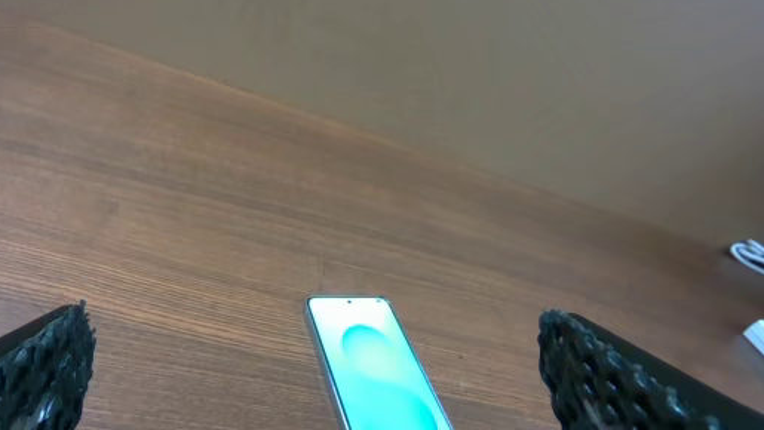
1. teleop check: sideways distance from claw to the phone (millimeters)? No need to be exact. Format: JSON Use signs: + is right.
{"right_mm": 35}
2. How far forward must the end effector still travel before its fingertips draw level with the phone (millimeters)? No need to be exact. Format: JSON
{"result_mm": 133}
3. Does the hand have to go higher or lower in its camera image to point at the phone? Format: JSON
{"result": "down"}
